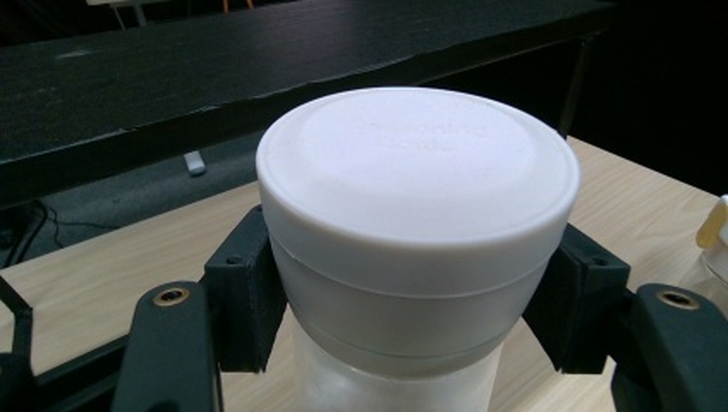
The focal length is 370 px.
dist the surface at 620,224 to the surface at 315,64 in inches? Return JSON.
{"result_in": 14.6}

dist the surface at 421,24 to the surface at 169,249 in inches? Return JSON.
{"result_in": 12.8}

dist the surface at 438,47 to the surface at 473,167 in inches? Return JSON.
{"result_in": 6.2}

Guess how far the surface at 315,64 is from the lens. Report lengths in inches. Return JSON.
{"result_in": 7.2}

How far is the surface at 421,24 from me, looking through this camera in inches? Return JSON.
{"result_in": 9.3}

Give me the depth of the surface at 103,146. Report lengths in inches. Return JSON.
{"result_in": 5.2}

Guess how far the surface at 438,47 is from the lens. Report lengths in inches. Return JSON.
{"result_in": 7.8}

